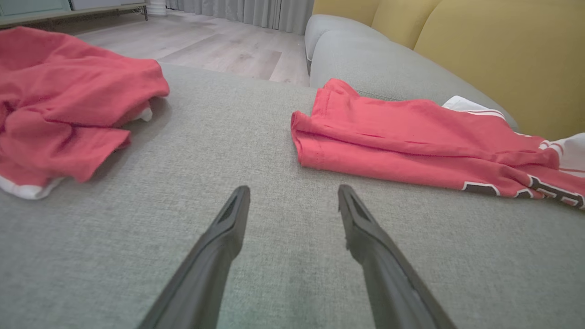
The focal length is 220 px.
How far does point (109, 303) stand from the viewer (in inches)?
4.08

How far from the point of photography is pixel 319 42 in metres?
1.30

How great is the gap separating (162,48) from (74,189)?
6.358 ft

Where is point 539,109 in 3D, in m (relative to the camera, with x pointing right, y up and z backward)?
(0.710, 0.188, -0.609)

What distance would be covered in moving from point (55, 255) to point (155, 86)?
0.15 m

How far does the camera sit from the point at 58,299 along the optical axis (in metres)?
0.10

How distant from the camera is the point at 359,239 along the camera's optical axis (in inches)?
3.18

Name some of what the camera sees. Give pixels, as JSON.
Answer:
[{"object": "garment", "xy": [411, 137]}]

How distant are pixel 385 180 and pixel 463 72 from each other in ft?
3.57

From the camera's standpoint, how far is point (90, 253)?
0.12 meters

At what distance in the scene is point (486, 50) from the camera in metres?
0.83

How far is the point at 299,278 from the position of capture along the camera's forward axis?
0.13 metres

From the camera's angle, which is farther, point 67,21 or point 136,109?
point 67,21

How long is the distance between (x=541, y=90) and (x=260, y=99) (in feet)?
2.77

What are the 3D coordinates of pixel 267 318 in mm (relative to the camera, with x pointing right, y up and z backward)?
(-13, -72, -111)

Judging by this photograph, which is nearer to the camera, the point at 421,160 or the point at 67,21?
the point at 421,160

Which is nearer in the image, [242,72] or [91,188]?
[91,188]

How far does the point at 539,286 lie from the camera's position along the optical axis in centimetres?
14.3
